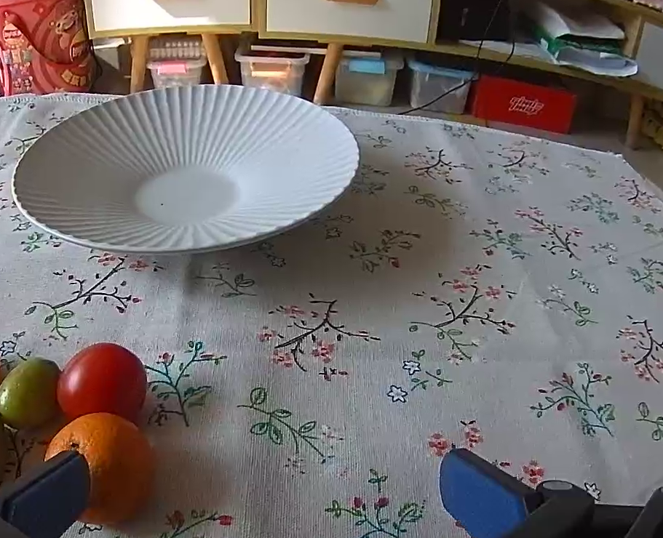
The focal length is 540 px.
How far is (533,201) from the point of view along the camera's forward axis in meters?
0.391

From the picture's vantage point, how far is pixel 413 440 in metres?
0.216

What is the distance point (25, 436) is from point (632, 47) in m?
1.412

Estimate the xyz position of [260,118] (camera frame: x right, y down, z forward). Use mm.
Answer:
(-48, -107, 372)

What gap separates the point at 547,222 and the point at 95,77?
126.3 centimetres

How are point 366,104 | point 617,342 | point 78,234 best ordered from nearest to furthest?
1. point 78,234
2. point 617,342
3. point 366,104

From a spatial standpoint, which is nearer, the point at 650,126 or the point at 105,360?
the point at 105,360

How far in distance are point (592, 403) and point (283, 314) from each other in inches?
6.35

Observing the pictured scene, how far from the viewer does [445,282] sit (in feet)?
0.991

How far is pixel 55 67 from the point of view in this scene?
1.108 meters

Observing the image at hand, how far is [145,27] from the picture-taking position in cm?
106.9

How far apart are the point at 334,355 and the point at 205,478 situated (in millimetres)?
85

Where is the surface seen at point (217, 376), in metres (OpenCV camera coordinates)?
(-0.049, 0.047, 0.228)

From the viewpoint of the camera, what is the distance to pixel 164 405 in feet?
0.703

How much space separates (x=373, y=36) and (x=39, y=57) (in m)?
0.764

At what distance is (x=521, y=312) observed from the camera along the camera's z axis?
288 millimetres

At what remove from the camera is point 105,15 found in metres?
1.033

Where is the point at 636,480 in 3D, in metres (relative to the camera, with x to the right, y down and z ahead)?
(0.144, 0.091, 0.207)

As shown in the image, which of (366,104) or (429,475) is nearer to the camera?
(429,475)

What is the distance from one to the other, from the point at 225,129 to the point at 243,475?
0.254 meters

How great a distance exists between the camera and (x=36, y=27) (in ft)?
3.365

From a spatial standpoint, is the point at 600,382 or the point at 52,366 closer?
the point at 52,366

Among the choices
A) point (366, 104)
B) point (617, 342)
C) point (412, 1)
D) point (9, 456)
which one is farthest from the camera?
point (366, 104)
